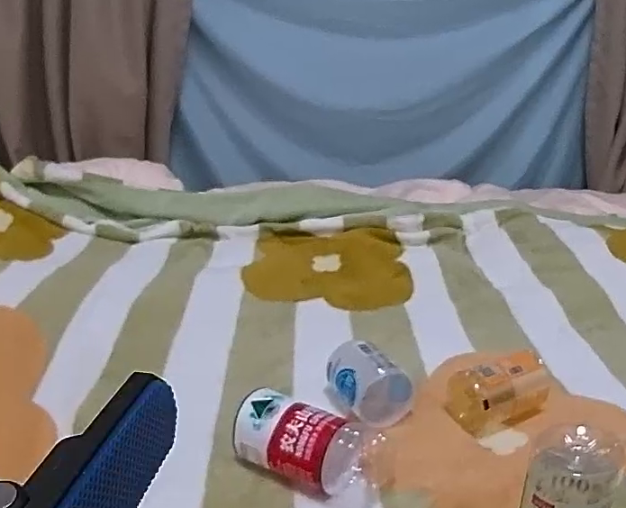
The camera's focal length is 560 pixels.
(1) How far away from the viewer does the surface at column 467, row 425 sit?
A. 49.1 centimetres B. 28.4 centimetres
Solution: A. 49.1 centimetres
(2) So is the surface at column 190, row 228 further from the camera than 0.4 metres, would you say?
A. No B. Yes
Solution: B. Yes
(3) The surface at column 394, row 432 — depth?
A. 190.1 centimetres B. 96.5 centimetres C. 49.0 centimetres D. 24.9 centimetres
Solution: C. 49.0 centimetres
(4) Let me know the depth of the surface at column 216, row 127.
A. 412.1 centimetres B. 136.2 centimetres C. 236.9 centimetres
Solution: B. 136.2 centimetres
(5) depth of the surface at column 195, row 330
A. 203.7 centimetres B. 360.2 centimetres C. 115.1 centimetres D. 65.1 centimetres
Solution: D. 65.1 centimetres
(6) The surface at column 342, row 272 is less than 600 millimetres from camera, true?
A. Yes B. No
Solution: B. No
